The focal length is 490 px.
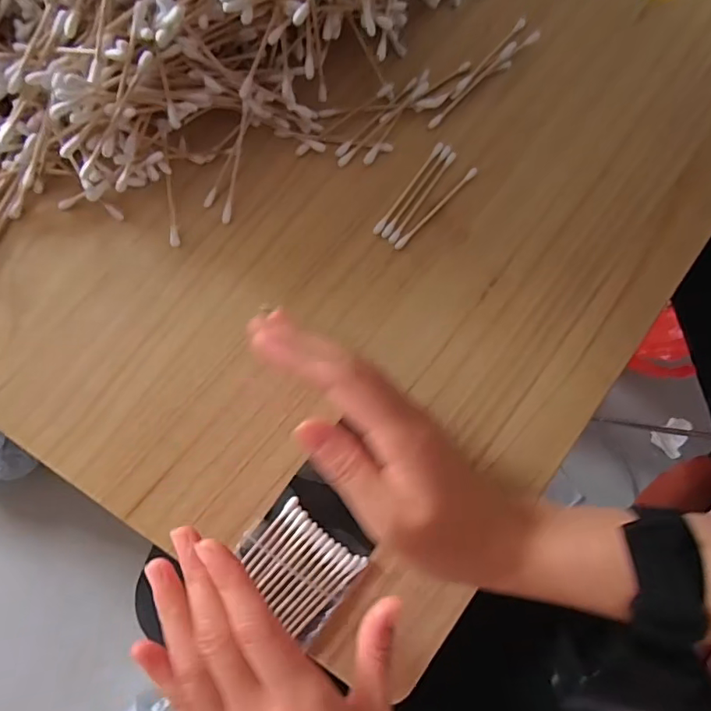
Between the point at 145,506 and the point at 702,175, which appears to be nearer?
the point at 145,506

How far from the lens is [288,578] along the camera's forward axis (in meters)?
0.272

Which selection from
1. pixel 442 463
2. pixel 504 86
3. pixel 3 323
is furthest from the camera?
pixel 504 86

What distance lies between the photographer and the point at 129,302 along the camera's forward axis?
0.279m

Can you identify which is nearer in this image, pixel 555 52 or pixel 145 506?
pixel 145 506

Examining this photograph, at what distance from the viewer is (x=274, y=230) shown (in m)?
0.291

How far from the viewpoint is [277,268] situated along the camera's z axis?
291 millimetres

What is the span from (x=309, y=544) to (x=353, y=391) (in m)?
0.115

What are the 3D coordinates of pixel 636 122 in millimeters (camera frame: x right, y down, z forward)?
(185, -153, 322)

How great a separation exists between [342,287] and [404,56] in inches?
5.89

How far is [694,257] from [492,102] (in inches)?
6.45

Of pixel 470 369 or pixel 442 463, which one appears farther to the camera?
pixel 470 369

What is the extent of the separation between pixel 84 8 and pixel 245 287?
0.502 feet

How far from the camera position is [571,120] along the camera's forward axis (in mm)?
315

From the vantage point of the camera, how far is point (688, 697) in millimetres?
211

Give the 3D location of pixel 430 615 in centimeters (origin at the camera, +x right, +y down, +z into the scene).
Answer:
(4.4, 15.1, 28.6)

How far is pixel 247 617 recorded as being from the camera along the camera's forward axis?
0.712 ft

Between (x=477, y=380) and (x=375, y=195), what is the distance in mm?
128

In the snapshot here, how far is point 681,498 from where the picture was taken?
0.403 m

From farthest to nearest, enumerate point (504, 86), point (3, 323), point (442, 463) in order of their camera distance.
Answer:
point (504, 86), point (3, 323), point (442, 463)

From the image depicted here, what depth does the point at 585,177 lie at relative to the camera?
0.313 m

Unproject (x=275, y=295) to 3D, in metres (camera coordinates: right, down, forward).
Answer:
(-0.047, -0.036, 0.290)

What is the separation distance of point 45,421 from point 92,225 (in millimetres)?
113
